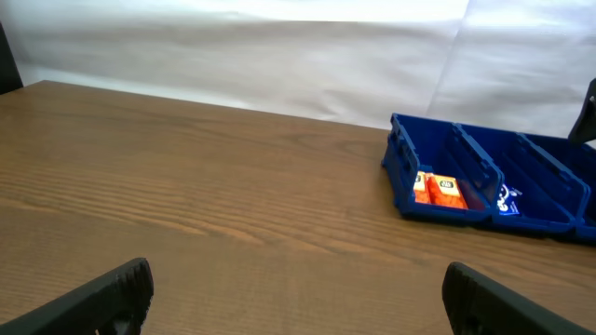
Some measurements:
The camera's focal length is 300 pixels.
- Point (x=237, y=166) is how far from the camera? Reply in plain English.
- Point (x=237, y=166) is at a depth of 0.436m.
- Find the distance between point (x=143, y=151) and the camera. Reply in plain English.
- From where the picture was taken, point (x=143, y=151) is about 0.439m away.
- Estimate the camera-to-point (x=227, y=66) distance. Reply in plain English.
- Point (x=227, y=66) has a depth from the camera of 0.567m.
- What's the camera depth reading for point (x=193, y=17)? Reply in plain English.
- Measured from the camera, point (x=193, y=17) is 0.530m away.
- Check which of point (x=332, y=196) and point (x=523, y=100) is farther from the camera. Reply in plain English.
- Of the two, point (x=332, y=196) and point (x=523, y=100), the farther is point (x=523, y=100).
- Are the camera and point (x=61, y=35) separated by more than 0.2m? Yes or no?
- yes
